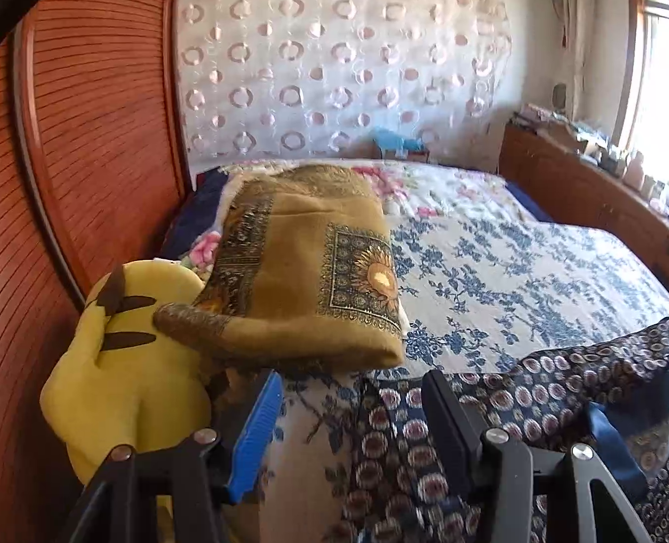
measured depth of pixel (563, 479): 4.7 centimetres
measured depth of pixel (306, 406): 19.3 centimetres
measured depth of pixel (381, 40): 146.9 centimetres
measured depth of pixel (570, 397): 14.7 centimetres
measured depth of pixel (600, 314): 26.1 centimetres
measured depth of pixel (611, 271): 33.3 centimetres
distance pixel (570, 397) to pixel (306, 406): 18.6 centimetres
